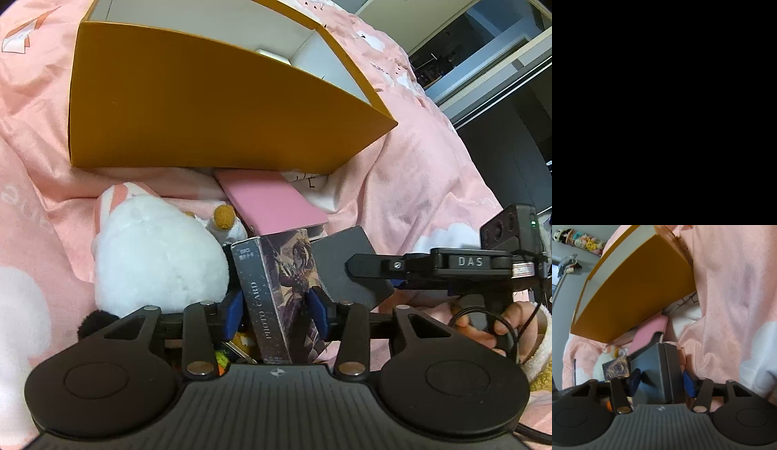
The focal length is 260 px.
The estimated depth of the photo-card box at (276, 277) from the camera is 12.6 centimetres.
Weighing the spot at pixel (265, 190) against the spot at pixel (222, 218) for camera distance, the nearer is the spot at pixel (222, 218).
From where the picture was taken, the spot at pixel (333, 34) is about 57.4 centimetres away.
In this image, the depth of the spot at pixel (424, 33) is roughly 159.0 centimetres.
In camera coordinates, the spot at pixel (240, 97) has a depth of 15.2 centimetres.
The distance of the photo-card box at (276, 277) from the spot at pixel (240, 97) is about 11.5 centimetres.
